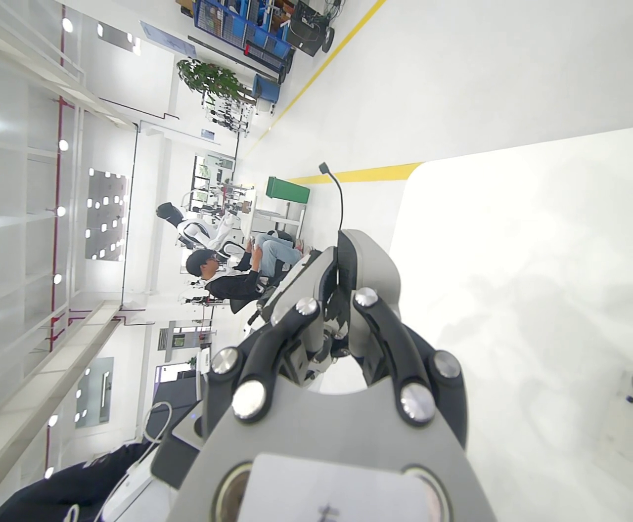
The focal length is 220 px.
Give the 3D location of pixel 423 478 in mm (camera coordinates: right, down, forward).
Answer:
(19, 49, 46)

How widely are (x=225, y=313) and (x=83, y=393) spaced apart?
3.084 m

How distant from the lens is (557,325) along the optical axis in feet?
0.831

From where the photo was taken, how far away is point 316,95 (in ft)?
9.580

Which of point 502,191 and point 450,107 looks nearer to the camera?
point 502,191

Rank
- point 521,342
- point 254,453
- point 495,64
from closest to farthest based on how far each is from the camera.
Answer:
point 254,453 < point 521,342 < point 495,64

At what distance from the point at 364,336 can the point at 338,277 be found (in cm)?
3.9

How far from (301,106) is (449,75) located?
2.677 m

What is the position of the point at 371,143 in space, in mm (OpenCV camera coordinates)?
(283, -800, 1746)

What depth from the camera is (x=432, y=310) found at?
1.269ft

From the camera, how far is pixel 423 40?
1425 millimetres

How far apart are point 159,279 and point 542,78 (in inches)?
281.49

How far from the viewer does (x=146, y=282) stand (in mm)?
5387

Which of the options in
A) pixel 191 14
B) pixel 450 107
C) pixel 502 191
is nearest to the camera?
pixel 502 191

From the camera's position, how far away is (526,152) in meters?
0.305

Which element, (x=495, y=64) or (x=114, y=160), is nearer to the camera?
(x=495, y=64)

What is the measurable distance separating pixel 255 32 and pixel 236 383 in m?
5.197

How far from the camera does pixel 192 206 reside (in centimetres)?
549.5

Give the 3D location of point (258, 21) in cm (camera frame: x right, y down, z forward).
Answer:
(-125.7, -364.8, 362.0)

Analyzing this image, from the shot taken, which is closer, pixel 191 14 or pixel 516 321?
pixel 516 321

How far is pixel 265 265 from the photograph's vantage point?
2191mm

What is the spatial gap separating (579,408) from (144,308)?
7274 mm

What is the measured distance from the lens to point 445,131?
1190mm
